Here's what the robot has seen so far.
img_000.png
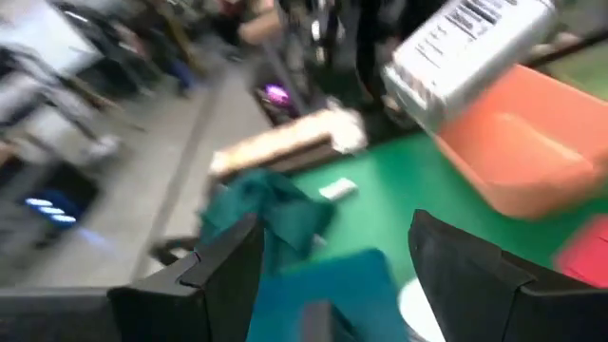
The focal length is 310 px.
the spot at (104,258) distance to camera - 8 ft.
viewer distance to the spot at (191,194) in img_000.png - 8 ft.
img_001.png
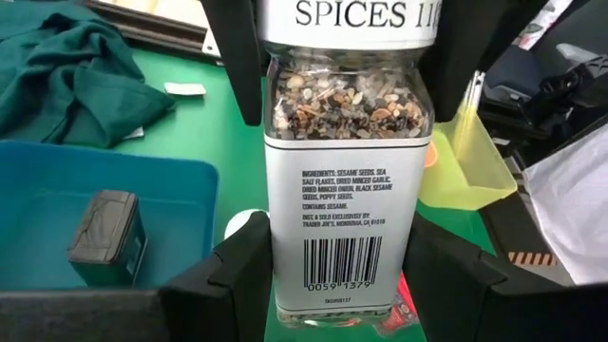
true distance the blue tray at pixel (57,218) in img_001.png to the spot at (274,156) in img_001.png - 1 ft.
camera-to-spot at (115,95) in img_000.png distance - 13 ft.
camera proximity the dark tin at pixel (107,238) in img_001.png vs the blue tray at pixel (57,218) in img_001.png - The dark tin.
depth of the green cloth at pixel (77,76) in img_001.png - 1 ft.
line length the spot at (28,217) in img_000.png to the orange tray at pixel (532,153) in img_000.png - 13 ft.
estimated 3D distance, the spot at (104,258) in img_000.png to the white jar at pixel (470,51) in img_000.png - 9 ft.
